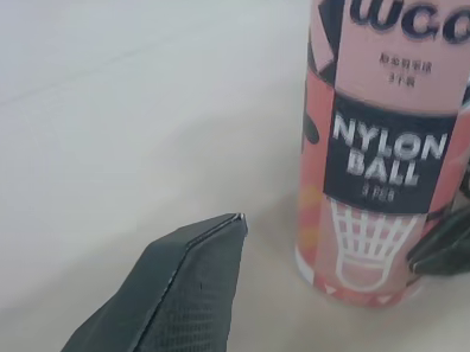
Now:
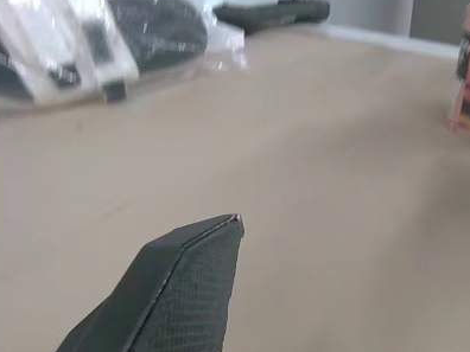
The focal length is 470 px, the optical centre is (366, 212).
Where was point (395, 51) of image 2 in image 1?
out of view
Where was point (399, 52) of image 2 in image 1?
out of view
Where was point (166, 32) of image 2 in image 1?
out of view
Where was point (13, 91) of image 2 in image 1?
out of view
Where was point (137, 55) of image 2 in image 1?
out of view
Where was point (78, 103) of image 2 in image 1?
out of view
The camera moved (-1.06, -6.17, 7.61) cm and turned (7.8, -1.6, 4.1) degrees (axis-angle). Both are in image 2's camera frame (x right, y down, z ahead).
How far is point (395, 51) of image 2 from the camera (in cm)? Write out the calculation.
In image 1: out of view, so can't triangulate
Depth ≈ 80.9 cm
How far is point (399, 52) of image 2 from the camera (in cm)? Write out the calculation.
In image 1: out of view, so can't triangulate
Depth ≈ 80.2 cm
